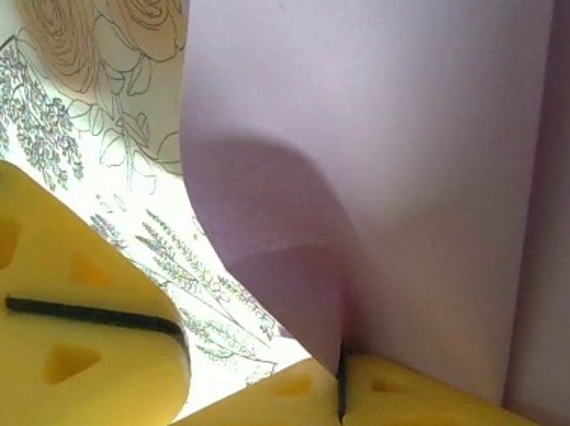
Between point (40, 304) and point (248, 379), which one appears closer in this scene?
point (40, 304)

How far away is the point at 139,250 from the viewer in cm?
14.8

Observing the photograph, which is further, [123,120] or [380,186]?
[123,120]

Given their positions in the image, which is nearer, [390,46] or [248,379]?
[390,46]

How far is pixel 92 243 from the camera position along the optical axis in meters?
0.088

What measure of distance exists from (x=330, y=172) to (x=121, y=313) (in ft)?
0.111

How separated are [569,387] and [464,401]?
14 mm

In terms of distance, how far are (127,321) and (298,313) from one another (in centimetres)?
2.3

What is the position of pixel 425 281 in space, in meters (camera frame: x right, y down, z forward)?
(0.017, 0.008, 0.072)

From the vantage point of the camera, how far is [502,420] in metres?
0.069

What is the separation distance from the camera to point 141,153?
125 mm

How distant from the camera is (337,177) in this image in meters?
0.072

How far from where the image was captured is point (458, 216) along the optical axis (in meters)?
0.066

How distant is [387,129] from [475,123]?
10 millimetres

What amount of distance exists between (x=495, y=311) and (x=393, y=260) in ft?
0.044

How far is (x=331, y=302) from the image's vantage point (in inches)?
3.28

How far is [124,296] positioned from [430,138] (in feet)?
0.154

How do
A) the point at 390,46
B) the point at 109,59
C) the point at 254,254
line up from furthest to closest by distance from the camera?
the point at 109,59 → the point at 254,254 → the point at 390,46

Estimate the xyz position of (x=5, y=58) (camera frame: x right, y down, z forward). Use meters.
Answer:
(-0.077, -0.043, 0.165)

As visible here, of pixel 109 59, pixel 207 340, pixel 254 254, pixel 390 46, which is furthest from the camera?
pixel 207 340

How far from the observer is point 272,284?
0.084 m

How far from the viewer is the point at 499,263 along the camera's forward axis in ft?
0.214

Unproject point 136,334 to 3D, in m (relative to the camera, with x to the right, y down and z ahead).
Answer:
(-0.019, 0.016, 0.081)
